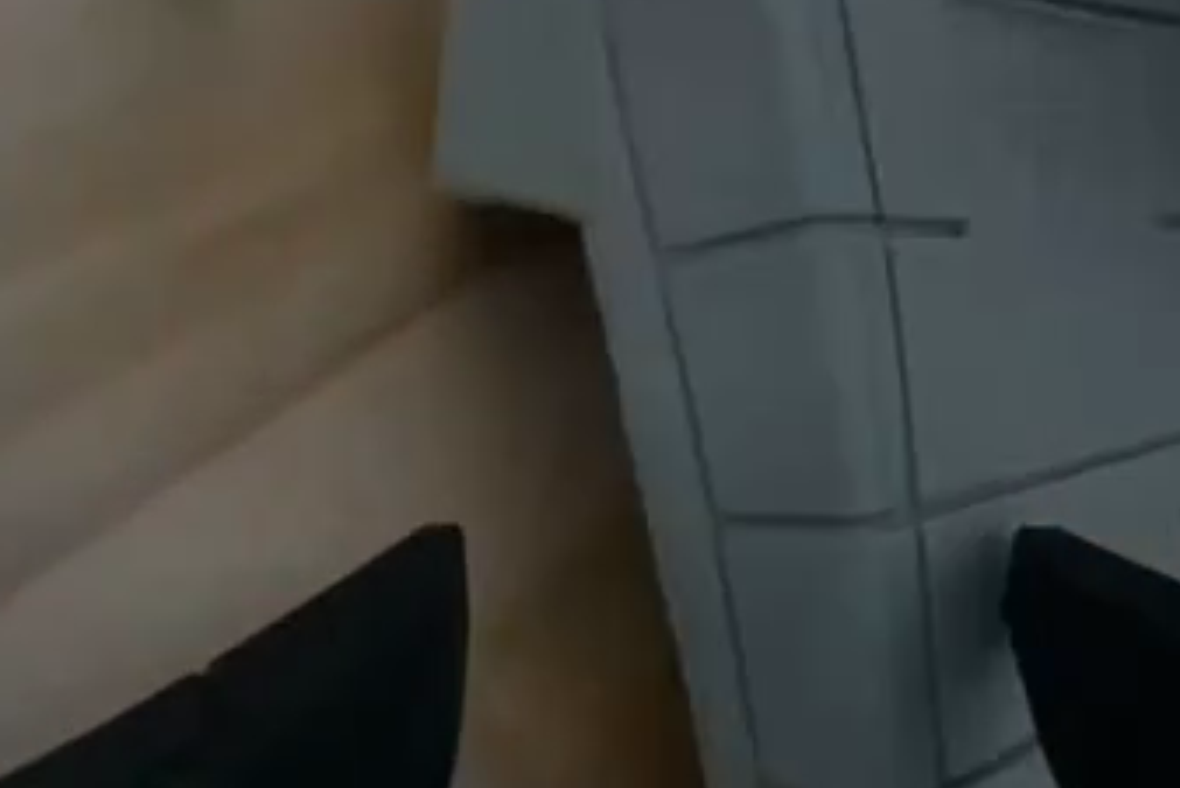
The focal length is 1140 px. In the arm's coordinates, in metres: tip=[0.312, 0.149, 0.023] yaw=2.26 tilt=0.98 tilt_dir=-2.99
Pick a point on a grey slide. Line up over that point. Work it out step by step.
Grey slide: at (838, 64)
Where the gripper would land: (746, 590)
Error right in the picture: about -0.012 m (measured parallel to the ground, though from here the point appears right of the landing spot)
Error up in the picture: about 0.039 m
Picture right, in the arm's axes = (cos(yaw), sin(yaw)) = (cos(2.26), sin(2.26)) = (-0.636, 0.772)
Picture up, in the arm's axes = (-sin(yaw), cos(yaw)) = (-0.772, -0.636)
Move = error right * picture right + error up * picture up = -0.012 * (-0.636, 0.772) + 0.039 * (-0.772, -0.636) = (-0.022, -0.034) m
Goal = tip + move = (0.312, 0.149) + (-0.022, -0.034) = (0.290, 0.115) m
Distance to move = sqrt((-0.022)^2 + (-0.034)^2) = 0.040 m
Lined up to begin with (within 0.02 m)? 0.040 >= 0.02, so no
